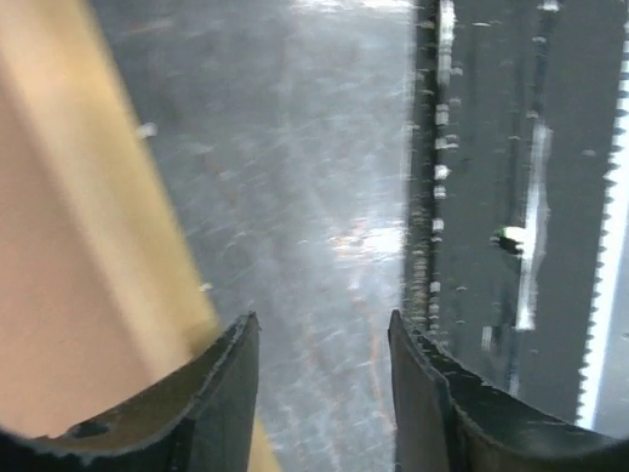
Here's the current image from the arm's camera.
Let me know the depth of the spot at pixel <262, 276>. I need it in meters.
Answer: 0.329 m
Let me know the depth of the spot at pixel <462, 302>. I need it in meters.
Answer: 0.344 m
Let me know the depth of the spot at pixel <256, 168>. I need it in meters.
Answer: 0.311 m
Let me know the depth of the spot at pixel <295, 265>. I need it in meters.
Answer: 0.329 m
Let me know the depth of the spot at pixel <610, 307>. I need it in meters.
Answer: 0.352 m
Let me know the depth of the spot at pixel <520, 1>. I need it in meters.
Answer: 0.296 m
